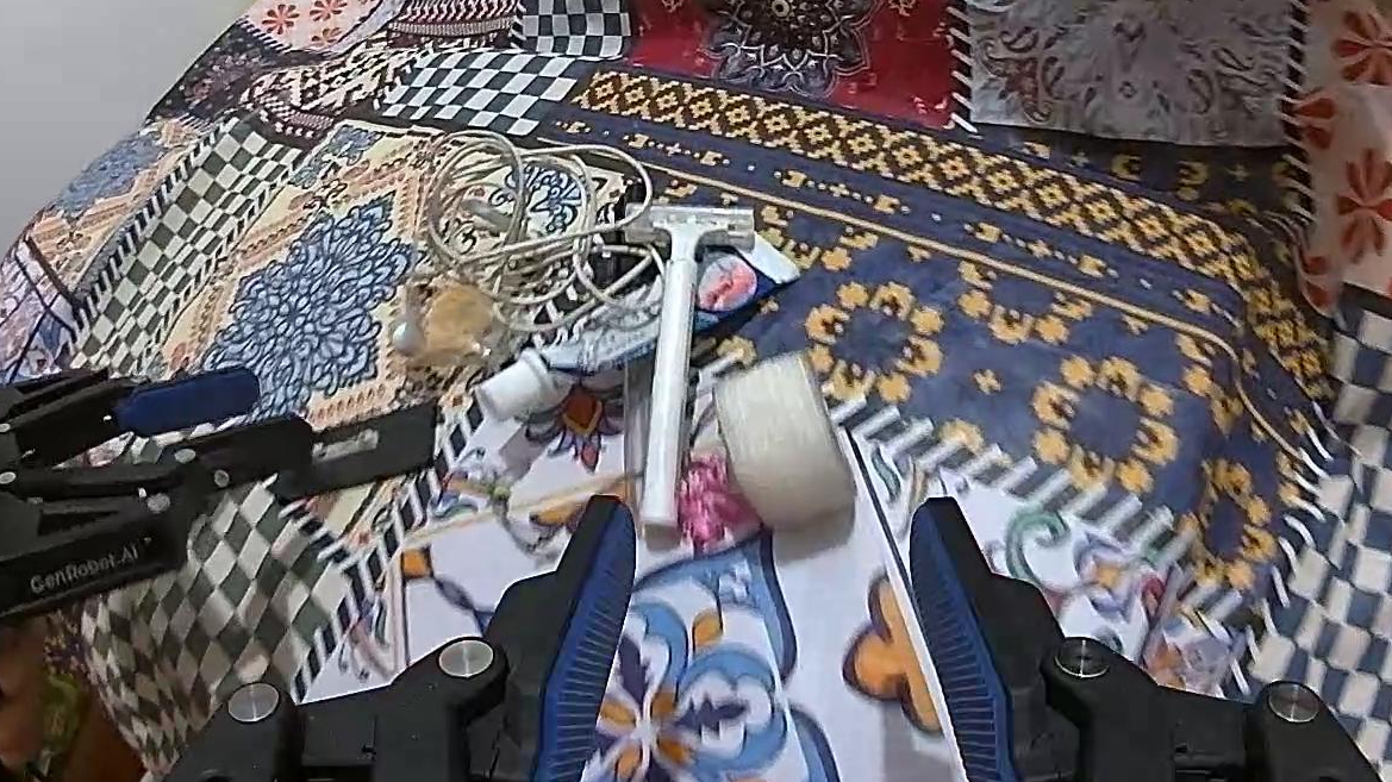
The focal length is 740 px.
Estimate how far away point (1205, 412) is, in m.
0.179
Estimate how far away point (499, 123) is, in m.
0.319
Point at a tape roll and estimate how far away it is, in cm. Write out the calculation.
Position in the image: (788, 465)
Opposite edges: (752, 368), (810, 522)
Size in the image = √((810 - 752)² + (522 - 368)²) = 165 px
Actual size ≈ 3.9 cm
Distance from the camera = focal length × actual size / size in the image = 740 × 3.9 / 165 = 17.5 cm
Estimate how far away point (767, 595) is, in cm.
17.8
